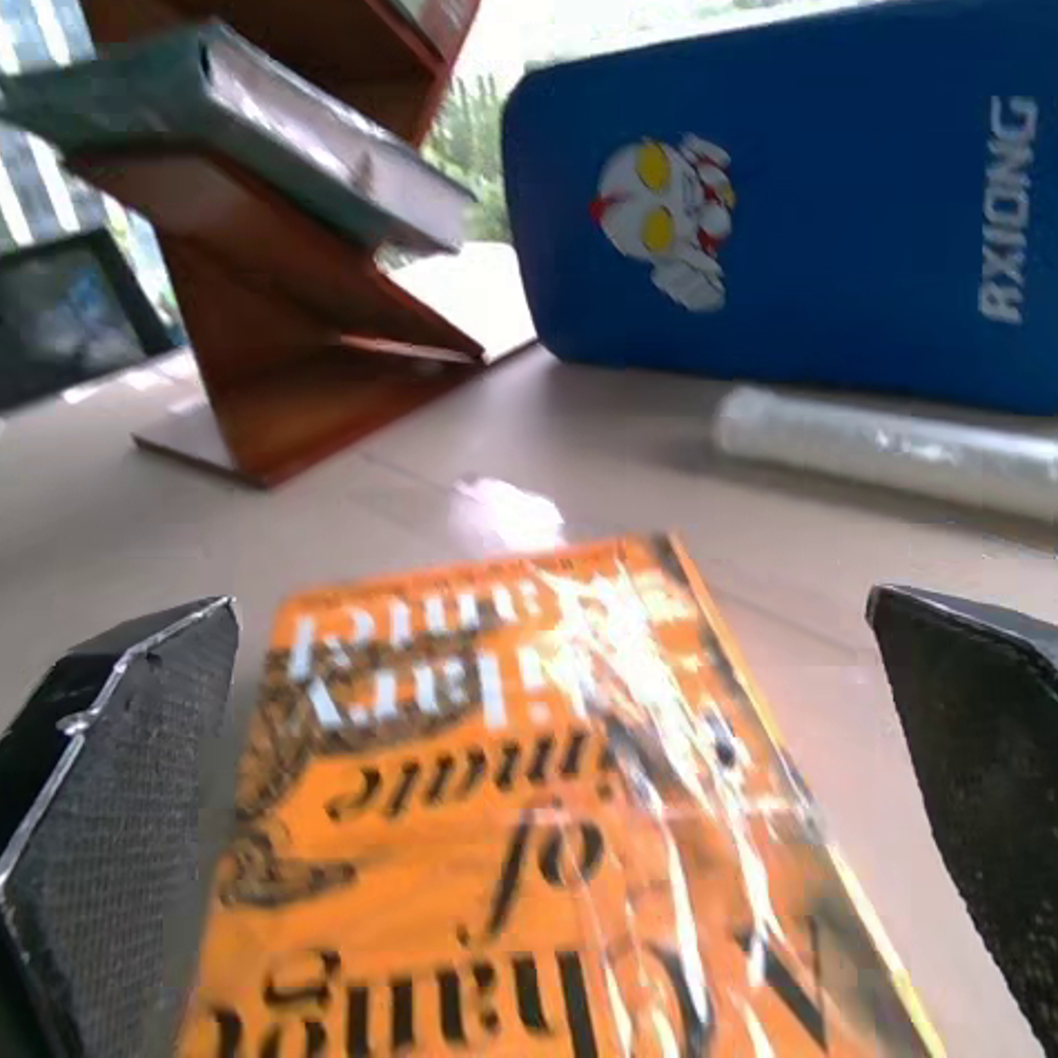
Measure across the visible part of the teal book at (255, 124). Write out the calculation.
True span ≈ 20.2 cm
Endpoints: (55, 65), (459, 184)
Apparent span = √((459 - 55)² + (184 - 65)²) = 421 px
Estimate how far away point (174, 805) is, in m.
0.082
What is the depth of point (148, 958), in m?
0.074
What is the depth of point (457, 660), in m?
0.274
